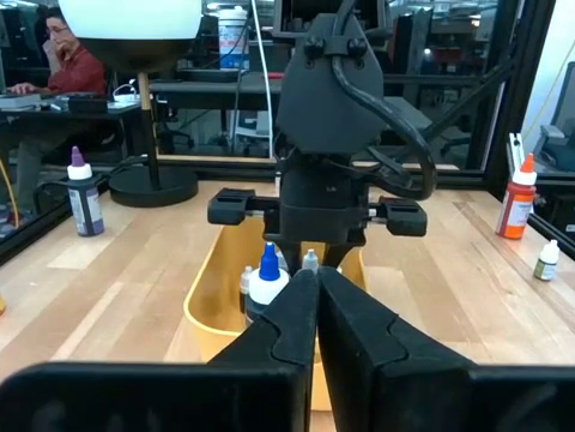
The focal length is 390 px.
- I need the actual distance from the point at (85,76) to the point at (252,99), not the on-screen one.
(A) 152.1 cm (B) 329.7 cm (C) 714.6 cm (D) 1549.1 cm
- A
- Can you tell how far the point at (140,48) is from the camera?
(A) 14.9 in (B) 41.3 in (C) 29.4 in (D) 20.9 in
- D
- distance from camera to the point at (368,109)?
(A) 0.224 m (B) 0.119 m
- A
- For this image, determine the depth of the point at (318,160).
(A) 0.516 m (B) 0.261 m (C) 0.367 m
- B
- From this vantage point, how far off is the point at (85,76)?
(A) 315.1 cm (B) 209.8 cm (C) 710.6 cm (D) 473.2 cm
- B
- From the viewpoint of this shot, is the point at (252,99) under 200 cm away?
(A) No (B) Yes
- B
